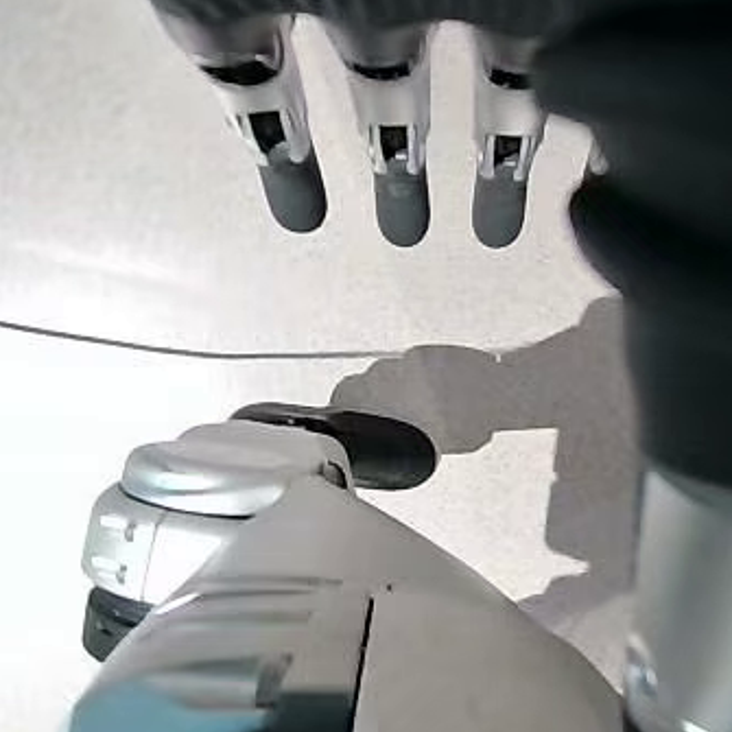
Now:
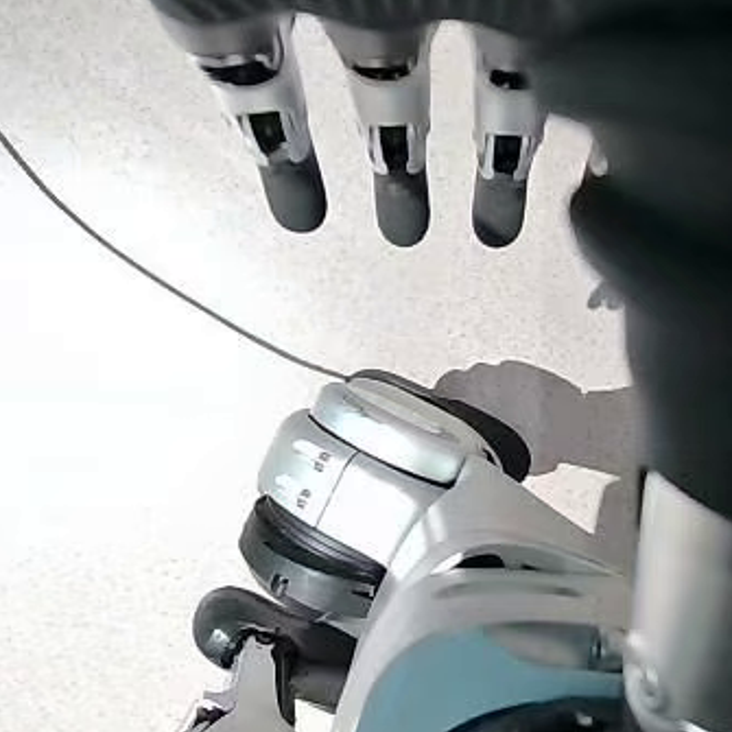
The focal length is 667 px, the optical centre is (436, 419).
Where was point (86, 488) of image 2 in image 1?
[5, 615]
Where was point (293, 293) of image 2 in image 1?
[148, 358]
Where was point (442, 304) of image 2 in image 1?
[301, 321]
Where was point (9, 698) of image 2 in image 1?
out of view
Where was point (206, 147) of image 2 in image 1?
[10, 243]
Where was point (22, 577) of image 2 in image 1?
out of view
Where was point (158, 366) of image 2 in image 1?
[36, 473]
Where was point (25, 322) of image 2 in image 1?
out of view
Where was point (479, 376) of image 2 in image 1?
[362, 379]
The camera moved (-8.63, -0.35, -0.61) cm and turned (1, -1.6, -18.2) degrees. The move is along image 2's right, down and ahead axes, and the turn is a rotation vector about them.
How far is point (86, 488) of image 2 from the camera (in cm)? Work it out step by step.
In image 1: (5, 615)
Lens distortion: too large to triangulate
Estimated depth ≈ 63.9 cm
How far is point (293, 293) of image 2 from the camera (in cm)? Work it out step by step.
In image 1: (148, 358)
Lens distortion: small
With the camera's turn undone = (148, 358) rotated by (-1, 1.6, 18.2) degrees = (201, 287)
Disparity in x = 201 − 293 = -92 px
Pixels from centre = 201 − 436 = -235 px
Depth = (focal length × move right − pixels from centre × move ahead) / disparity = (667 × (-8.63) − (-235) × (-0.61)) / (-92) = (-5756.21 − 143.35) / (-92) = -5899.56 / (-92) = 64.1 cm
